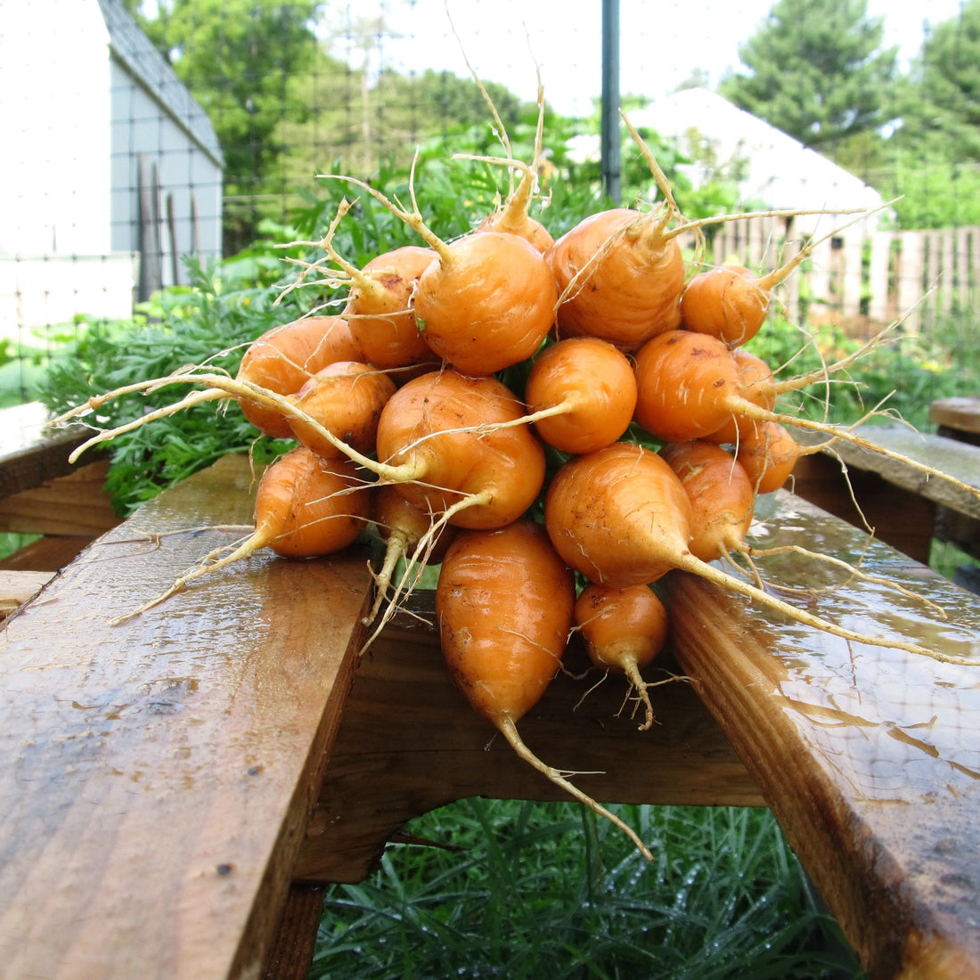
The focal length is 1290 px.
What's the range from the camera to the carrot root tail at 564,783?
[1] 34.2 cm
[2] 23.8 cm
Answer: [1]
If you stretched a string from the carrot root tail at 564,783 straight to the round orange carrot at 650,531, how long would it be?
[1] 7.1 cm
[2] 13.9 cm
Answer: [1]
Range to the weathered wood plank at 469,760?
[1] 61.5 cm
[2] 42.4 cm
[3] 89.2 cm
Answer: [2]
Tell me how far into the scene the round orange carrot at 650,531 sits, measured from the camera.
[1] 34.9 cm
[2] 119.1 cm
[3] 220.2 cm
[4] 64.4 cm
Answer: [1]
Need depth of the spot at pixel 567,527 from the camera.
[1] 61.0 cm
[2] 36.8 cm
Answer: [2]
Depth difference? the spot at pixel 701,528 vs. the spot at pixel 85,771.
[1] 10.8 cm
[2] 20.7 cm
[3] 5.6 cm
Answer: [1]
